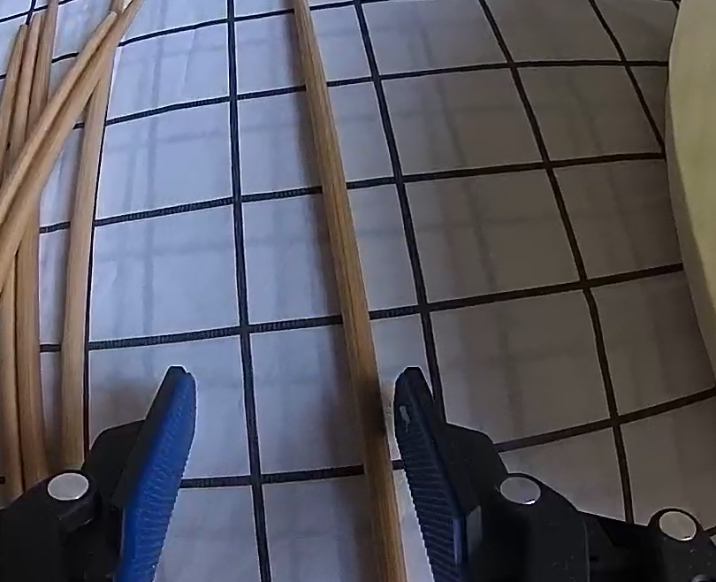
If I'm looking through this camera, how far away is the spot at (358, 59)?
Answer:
17.0cm.
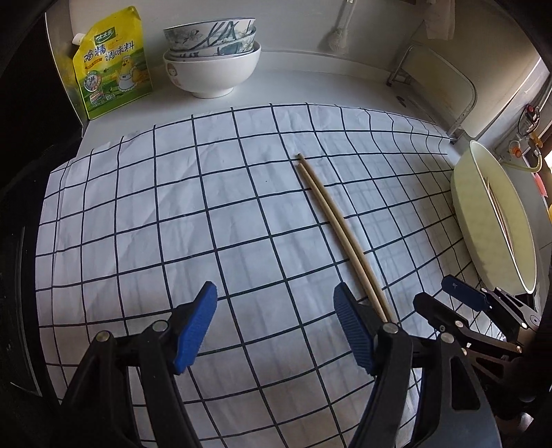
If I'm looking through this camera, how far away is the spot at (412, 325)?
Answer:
16.4cm.
